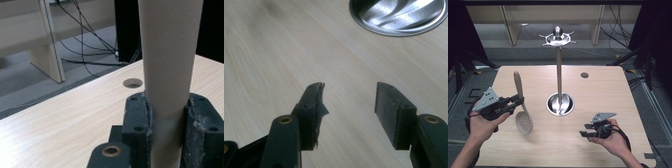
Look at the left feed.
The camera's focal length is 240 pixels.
> How much distance separates the camera from pixel (102, 16) (cm)?
178.3 cm
> Which is nearer to the camera, would you say: the pale handle near (168, 45) or pixel (92, 75)?
The pale handle near (168, 45)
> Find the distance between pixel (34, 143) and the camera. I need it in cm.
44.6 cm
> closer to camera: pixel (198, 107) or pixel (37, 7)?
Pixel (198, 107)
> Between pixel (43, 165) and pixel (40, 72), which is at greater depth?
Pixel (40, 72)
